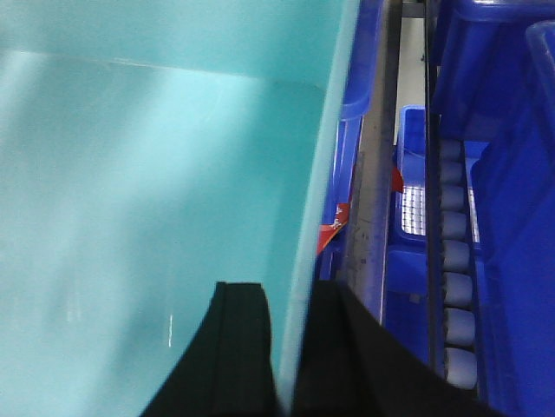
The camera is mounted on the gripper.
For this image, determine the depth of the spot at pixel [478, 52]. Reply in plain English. Estimated at 0.41 meters.
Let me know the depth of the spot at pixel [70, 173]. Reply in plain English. It's 0.22 meters away.
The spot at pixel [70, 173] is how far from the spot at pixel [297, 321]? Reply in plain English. Roughly 0.17 meters in a straight line.
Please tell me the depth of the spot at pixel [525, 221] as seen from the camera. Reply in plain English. Roughly 0.34 meters.
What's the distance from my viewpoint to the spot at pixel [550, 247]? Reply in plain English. It's 0.30 meters away.
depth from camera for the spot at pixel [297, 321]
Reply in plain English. Depth: 0.09 meters.
